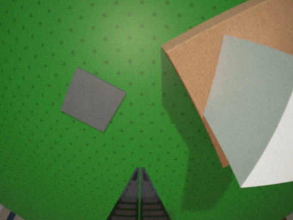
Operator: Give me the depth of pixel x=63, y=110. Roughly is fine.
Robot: 19 cm
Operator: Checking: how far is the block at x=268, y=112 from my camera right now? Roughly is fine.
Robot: 7 cm
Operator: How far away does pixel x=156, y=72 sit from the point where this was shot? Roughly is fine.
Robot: 17 cm
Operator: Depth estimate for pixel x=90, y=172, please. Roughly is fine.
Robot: 24 cm
